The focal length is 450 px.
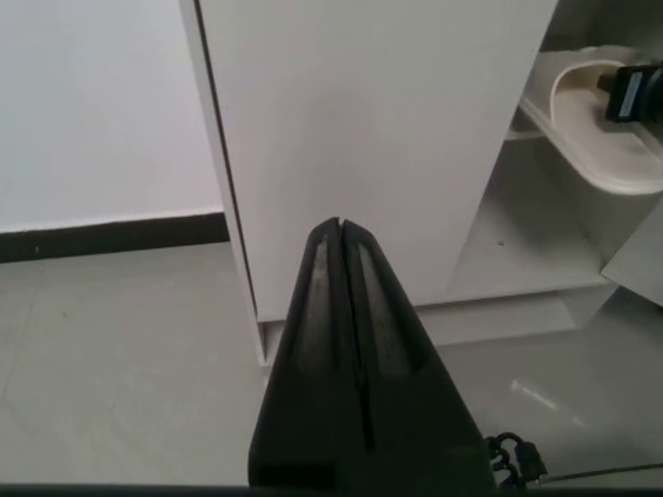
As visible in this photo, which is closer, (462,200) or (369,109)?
(369,109)

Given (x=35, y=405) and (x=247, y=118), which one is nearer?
(x=247, y=118)

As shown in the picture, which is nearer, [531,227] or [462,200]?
[462,200]

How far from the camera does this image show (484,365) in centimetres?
57.5

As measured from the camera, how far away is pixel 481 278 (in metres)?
0.50

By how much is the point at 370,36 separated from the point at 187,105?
317 mm

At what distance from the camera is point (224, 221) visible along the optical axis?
645 mm

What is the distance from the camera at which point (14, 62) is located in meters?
0.45

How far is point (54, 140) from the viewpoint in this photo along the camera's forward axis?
0.51 metres

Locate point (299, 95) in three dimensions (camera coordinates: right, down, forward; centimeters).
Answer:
(-2.1, -9.4, 28.0)

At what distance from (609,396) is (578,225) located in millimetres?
211

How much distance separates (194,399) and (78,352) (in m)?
0.17

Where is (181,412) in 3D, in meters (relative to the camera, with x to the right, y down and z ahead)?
(-0.177, 0.192, 0.515)

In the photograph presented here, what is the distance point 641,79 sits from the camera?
311 millimetres

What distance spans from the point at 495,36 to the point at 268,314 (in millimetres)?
308

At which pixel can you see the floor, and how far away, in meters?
(44,361), 0.545 meters

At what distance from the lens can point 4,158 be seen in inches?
20.48

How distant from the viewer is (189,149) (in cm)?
55.4
